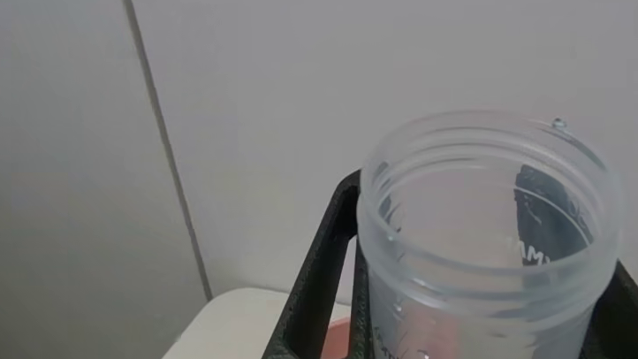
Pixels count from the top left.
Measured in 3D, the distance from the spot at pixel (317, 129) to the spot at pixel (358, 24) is 6.4 cm.
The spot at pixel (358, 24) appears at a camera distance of 26.7 cm.
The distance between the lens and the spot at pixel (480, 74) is 25.5 cm.
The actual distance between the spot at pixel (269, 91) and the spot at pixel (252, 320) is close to 16.0 cm.
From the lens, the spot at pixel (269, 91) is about 30.8 cm away.
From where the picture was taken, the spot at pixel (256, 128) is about 32.5 cm away.
